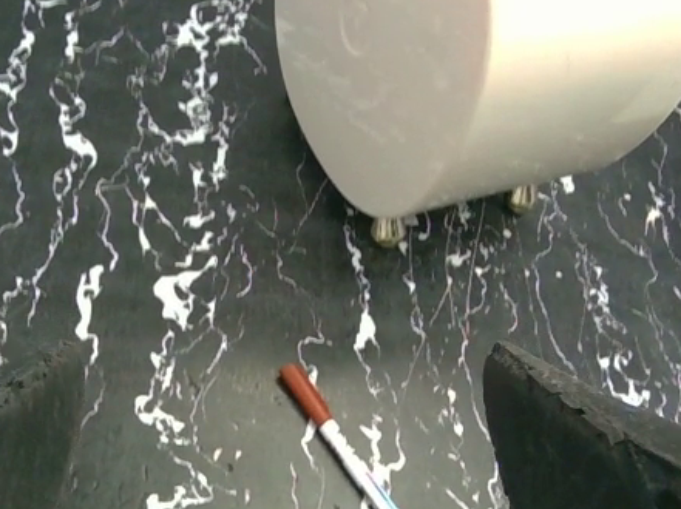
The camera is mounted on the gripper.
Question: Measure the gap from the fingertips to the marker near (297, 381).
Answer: Close to 10 in.

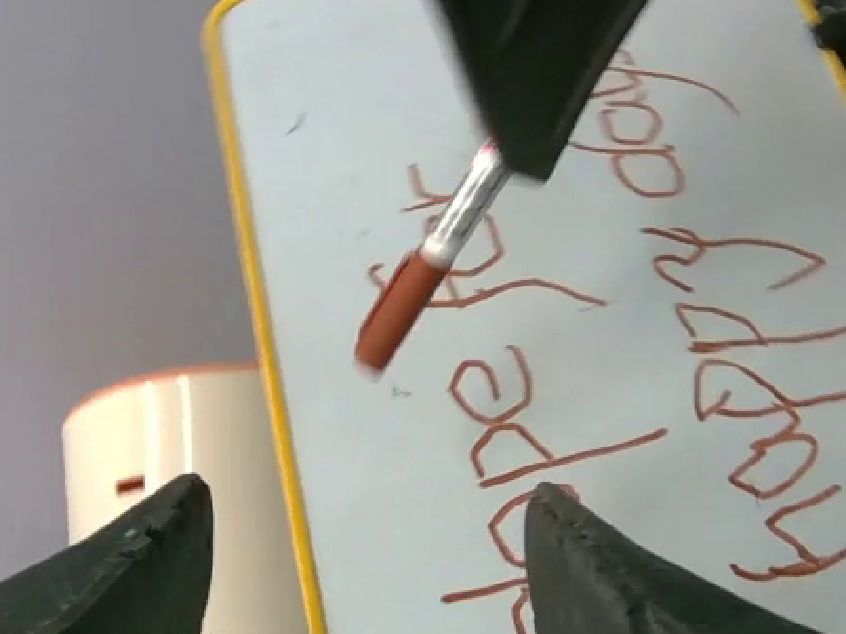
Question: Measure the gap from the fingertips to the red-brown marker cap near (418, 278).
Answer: Close to 4 in.

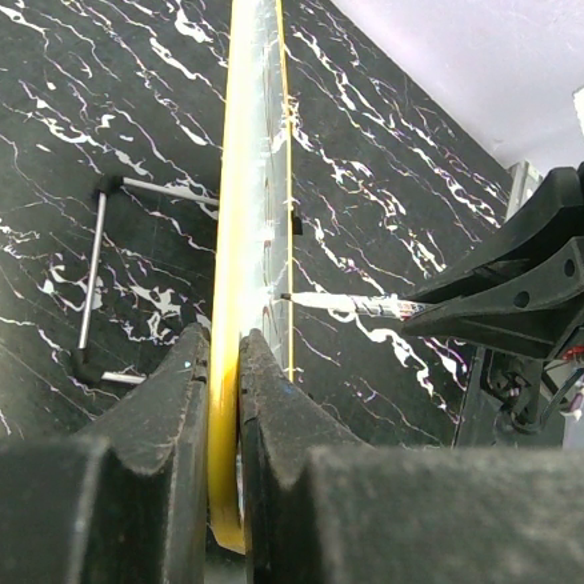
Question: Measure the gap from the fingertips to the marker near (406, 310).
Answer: Close to 8 in.

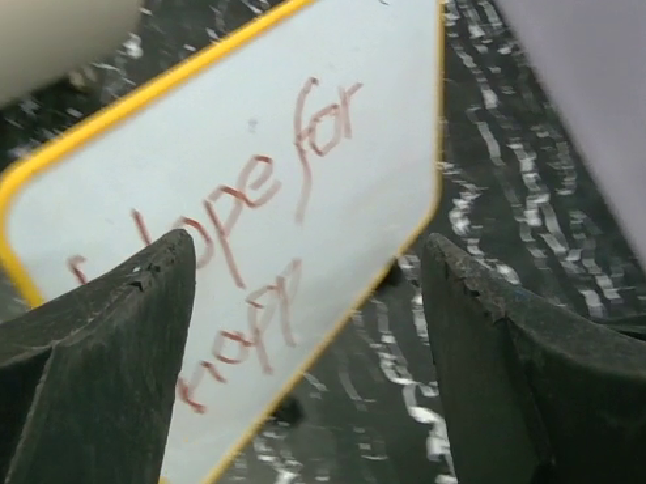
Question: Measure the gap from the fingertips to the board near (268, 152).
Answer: Close to 7 in.

